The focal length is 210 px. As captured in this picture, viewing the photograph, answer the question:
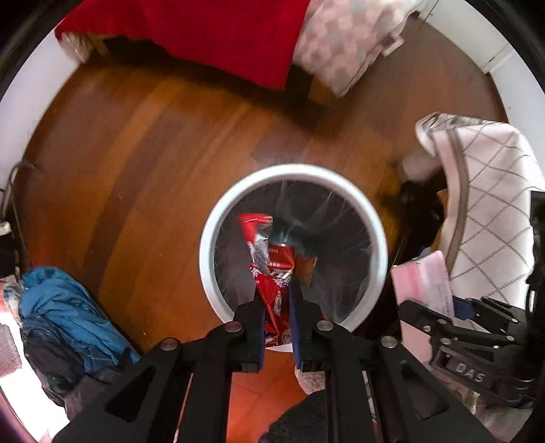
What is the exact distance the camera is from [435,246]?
302 millimetres

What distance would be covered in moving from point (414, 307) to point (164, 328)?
580 millimetres

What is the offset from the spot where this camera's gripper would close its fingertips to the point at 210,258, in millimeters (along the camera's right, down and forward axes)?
(-77, -2, 113)

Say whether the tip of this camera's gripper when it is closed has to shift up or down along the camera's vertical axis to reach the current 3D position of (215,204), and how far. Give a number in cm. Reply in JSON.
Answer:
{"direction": "up", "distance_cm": 10.0}

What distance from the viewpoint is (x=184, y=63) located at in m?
0.544

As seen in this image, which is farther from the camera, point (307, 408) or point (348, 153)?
point (348, 153)

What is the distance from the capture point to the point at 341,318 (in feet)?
0.855

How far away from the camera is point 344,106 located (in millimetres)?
553

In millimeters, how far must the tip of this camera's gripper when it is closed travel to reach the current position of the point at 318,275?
296

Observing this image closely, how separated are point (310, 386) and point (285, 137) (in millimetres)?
662

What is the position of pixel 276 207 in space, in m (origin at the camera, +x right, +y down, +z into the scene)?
(0.004, -0.040, 0.358)

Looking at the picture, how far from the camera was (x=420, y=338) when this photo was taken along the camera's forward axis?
5.46 inches

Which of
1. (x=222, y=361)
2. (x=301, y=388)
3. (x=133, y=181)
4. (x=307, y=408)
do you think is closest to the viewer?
(x=222, y=361)

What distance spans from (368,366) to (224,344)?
2.21 inches

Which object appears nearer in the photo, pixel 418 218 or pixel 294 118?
pixel 418 218

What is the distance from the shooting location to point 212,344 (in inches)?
2.60

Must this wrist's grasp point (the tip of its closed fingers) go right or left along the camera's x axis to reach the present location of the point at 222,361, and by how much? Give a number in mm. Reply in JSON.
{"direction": "left", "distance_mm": 17}

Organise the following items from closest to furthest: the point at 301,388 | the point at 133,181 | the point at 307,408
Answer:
the point at 307,408, the point at 301,388, the point at 133,181

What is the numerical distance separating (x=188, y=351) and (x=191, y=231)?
1.547 ft

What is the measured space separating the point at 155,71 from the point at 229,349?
93.4cm

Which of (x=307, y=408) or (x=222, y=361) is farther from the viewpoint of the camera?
(x=307, y=408)

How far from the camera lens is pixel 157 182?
508 millimetres

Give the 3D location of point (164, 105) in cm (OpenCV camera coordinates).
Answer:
(-36.2, -41.3, 52.8)

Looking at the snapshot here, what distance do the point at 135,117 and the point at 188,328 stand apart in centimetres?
69.8

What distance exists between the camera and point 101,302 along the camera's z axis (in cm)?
46.6

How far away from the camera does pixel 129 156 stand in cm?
50.9

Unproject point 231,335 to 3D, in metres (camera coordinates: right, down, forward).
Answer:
(-0.016, 0.040, 0.072)
